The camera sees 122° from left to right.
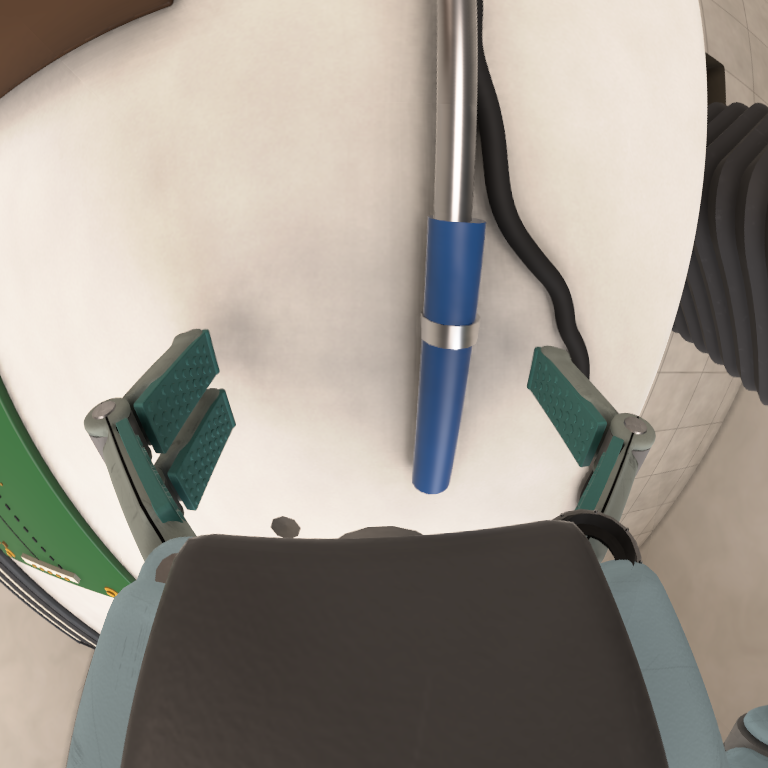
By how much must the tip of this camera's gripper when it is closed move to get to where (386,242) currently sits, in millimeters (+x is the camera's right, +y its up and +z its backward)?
(4, 54, -8)

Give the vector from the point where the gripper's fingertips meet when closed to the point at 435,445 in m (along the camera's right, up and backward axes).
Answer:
(0.028, -0.034, -0.038)

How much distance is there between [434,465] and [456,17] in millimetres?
194

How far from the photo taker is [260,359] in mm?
167

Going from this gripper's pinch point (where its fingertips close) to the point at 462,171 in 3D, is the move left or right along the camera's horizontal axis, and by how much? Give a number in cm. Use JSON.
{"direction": "right", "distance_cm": 2.9}

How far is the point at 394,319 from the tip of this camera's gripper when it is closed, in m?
0.037

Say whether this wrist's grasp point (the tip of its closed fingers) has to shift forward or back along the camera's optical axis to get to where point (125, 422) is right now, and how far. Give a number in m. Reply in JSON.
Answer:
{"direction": "back", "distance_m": 0.060}

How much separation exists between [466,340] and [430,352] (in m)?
0.016

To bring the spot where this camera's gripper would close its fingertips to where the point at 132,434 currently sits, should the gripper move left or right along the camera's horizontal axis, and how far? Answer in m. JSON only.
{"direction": "left", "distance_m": 0.056}

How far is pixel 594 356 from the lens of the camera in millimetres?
174

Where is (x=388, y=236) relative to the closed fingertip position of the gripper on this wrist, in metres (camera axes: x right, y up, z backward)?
(0.005, 0.056, -0.007)

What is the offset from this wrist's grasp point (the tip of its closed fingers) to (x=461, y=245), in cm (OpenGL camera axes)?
(3.0, 4.5, 1.4)

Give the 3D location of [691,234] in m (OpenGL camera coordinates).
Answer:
(0.170, 0.083, -0.135)

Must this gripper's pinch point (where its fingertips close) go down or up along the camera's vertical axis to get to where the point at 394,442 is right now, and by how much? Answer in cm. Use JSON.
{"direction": "down", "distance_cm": 3.7}

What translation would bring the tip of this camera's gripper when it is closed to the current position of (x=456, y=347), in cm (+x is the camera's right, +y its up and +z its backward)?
(3.2, 1.0, -0.8)

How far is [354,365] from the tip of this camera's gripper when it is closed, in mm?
40

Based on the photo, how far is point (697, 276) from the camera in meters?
0.350

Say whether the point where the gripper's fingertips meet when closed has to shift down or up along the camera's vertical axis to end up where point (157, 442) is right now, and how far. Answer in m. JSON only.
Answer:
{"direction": "down", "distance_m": 0.021}

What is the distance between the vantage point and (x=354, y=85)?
105 millimetres
